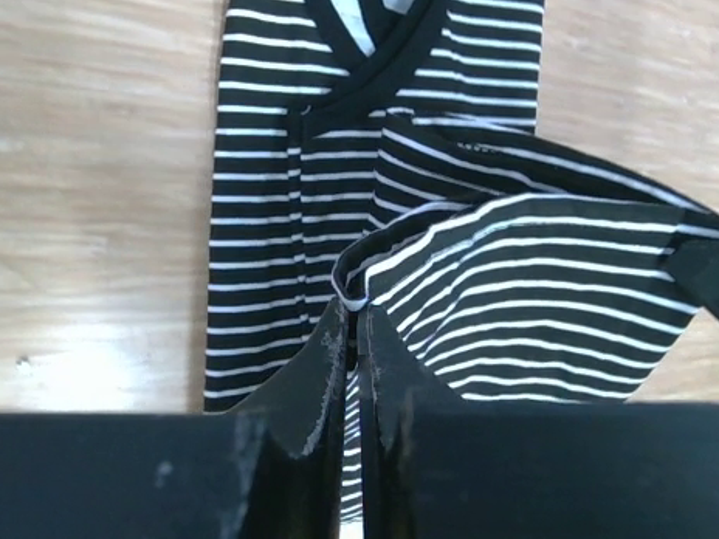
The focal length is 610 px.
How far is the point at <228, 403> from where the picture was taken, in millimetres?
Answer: Approximately 274 millimetres
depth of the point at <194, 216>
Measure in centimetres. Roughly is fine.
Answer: Approximately 25 centimetres
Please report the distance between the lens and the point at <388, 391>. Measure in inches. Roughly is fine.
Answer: Approximately 4 inches
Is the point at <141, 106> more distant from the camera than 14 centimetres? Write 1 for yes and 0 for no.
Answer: 1
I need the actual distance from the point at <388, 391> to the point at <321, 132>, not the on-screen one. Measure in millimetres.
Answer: Approximately 191 millimetres
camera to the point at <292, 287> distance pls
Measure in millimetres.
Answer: Approximately 274 millimetres
